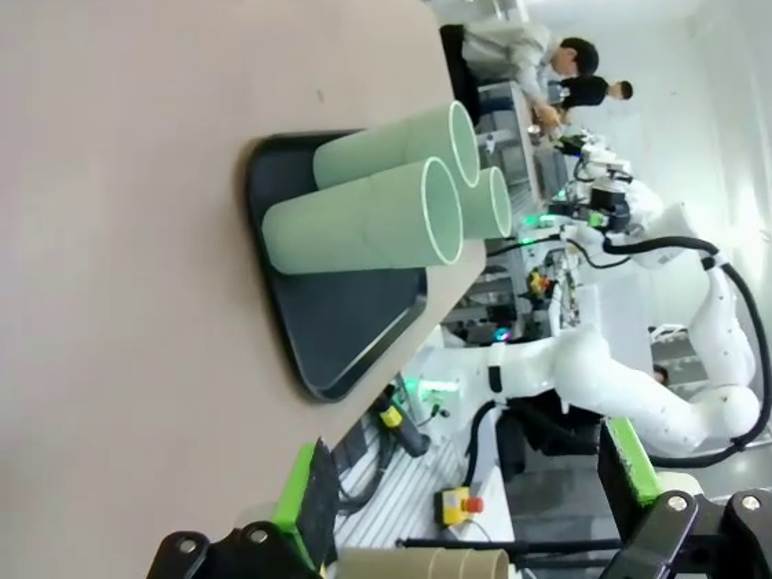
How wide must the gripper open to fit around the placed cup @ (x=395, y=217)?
~2.7 in
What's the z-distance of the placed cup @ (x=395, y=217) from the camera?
~14.2 in
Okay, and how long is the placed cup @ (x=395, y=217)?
~6.7 in
